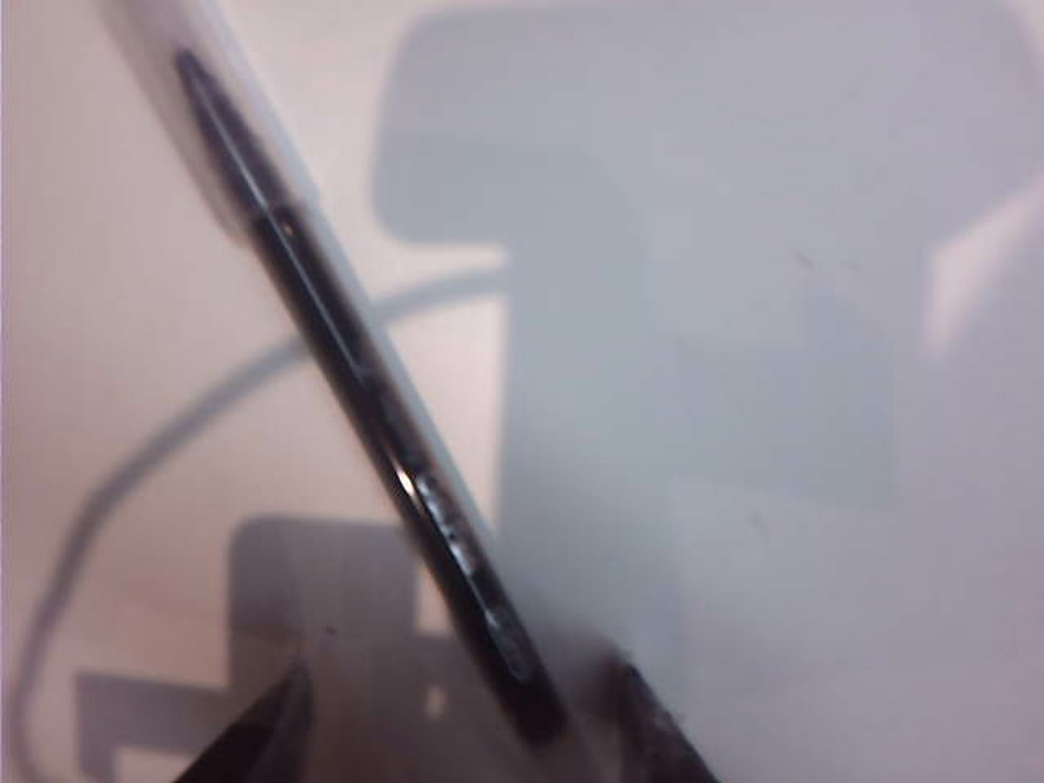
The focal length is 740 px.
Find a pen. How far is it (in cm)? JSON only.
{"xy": [338, 338], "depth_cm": 10.2}
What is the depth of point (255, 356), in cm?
11.0
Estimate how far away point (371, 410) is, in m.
0.103
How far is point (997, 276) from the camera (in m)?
0.091
